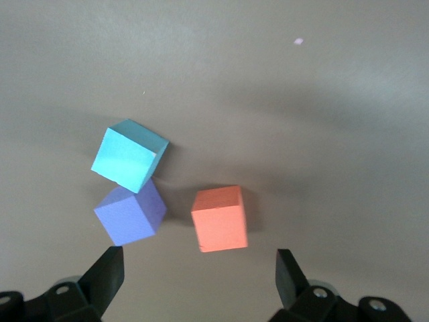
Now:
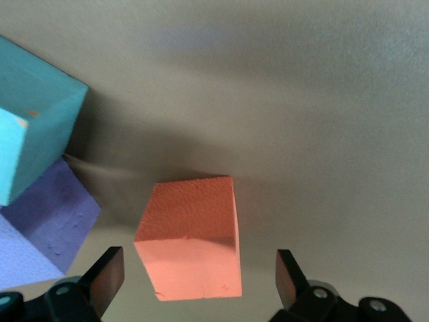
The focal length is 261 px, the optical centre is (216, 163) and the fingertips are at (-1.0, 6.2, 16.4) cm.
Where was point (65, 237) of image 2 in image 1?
[154, 216]
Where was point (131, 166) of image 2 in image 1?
[185, 181]
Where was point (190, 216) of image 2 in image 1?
[218, 201]
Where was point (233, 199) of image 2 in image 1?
[239, 194]
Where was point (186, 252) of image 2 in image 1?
[216, 216]
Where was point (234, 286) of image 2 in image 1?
[242, 239]
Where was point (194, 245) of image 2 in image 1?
[221, 211]
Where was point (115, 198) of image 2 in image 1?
[174, 202]
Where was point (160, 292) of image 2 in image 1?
[202, 245]
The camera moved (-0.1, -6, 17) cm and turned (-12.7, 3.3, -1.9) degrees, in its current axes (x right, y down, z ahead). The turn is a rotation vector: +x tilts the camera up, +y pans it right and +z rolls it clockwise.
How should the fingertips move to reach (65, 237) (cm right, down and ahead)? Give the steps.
Same point in image 1: (154, 216)
Lens distortion: small
Without the rotation = (154, 216) rotated by (12.7, -3.3, 1.9) degrees = (138, 155)
Shift in y = 155 − 237 = -82 px
Pixels from centre = 155 − 163 = -8 px
Depth = (focal length × move down − pixels from centre × move ahead) ÷ shift = (261 × (-6) − (-8) × 17) ÷ (-82) = (-1566 − (-136)) ÷ (-82) = -1430 ÷ (-82) = 17.4 cm
Right of the camera = (x − centre x) × depth ÷ focal length = (65 − 216) × 17.4 ÷ 261 = -10.1 cm
Down from the camera = (y − centre y) × depth ÷ focal length = (237 − 163) × 17.4 ÷ 261 = 4.9 cm
Offset = (right, down, depth) − fingertips = (-10.1, 4.9, 17.4) − (-1.0, 6.2, 16.4) = (-9.1, -1.3, 1.0) cm
Between the fingers? no
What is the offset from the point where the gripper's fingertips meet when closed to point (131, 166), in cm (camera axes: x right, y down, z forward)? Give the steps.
Same point in image 1: (185, 181)
Lens distortion: small
Without the rotation = (185, 181) rotated by (12.7, -3.3, 1.9) degrees = (170, 121)
Shift in y = 121 − 166 = -45 px
Pixels from centre = 121 − 163 = -42 px
Depth = (focal length × move down − pixels from centre × move ahead) ÷ shift = (261 × (-6) − (-42) × 17) ÷ (-45) = (-1566 − (-714)) ÷ (-45) = -852 ÷ (-45) = 18.9 cm
Right of the camera = (x − centre x) × depth ÷ focal length = (131 − 216) × 18.9 ÷ 261 = -6.2 cm
Down from the camera = (y − centre y) × depth ÷ focal length = (166 − 163) × 18.9 ÷ 261 = 0.2 cm
Offset = (right, down, depth) − fingertips = (-6.2, 0.2, 18.9) − (-1.0, 6.2, 16.4) = (-5.2, -6.0, 2.5) cm
Between the fingers? no
